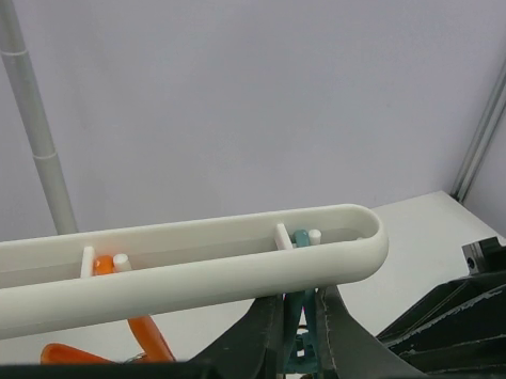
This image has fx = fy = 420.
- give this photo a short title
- gripper at a white rack
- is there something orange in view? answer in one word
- yes
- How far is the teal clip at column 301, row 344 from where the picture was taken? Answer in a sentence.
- I'd say 131 millimetres.
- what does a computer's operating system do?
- it manages the hardware and lets other programs run.
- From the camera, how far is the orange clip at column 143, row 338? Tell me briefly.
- Maybe 136 millimetres.
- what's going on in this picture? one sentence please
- black gripper fingers are around a teal object at a long white plastic holder, with an orange object hanging from it further left.
